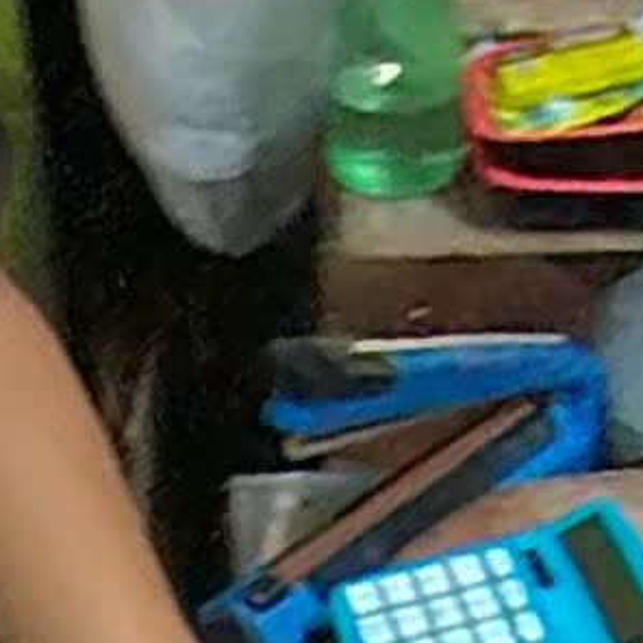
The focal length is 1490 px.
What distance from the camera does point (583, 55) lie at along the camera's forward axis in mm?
972

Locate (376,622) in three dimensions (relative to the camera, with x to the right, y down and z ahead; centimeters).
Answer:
(2.5, 13.8, 67.8)

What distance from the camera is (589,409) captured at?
0.876m

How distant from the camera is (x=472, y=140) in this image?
0.946 meters

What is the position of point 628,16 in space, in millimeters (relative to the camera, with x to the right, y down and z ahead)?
(200, -198, 967)

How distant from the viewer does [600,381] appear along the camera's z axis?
2.874 ft

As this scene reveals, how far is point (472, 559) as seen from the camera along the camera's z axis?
2.289 feet

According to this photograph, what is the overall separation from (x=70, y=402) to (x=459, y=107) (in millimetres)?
555

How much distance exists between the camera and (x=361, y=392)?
2.301 ft

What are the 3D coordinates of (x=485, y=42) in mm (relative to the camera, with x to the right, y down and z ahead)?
(110, -185, 995)

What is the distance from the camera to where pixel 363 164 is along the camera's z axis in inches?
37.79

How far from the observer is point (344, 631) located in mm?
681

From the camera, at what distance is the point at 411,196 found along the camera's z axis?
950 mm

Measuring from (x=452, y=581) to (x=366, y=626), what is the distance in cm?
4.7
